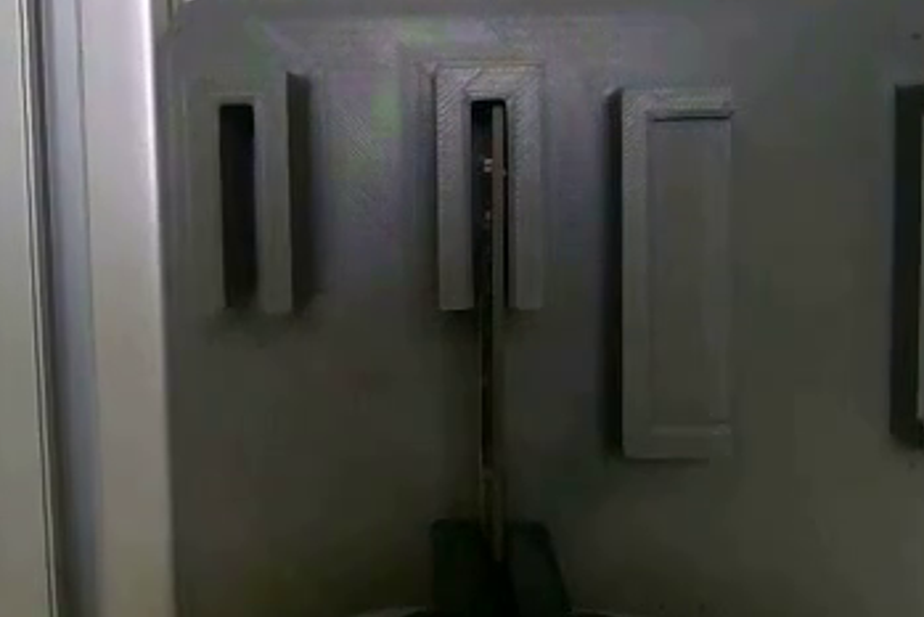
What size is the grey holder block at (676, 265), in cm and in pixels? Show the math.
Actual size ≈ 5.6 cm
Endpoints: (676, 91), (676, 456)
Apparent size = 456 - 91 = 365 px
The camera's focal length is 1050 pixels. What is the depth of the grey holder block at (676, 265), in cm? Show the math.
Distance = focal length × actual size / apparent size = 1050 × 5.6 / 365 = 16.1 cm
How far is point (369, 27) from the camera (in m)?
0.17
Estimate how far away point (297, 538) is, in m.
0.17
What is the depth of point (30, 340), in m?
0.18
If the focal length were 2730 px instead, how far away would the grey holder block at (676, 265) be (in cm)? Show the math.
Distance = focal length × actual size / apparent size = 2730 × 5.6 / 365 = 41.9 cm
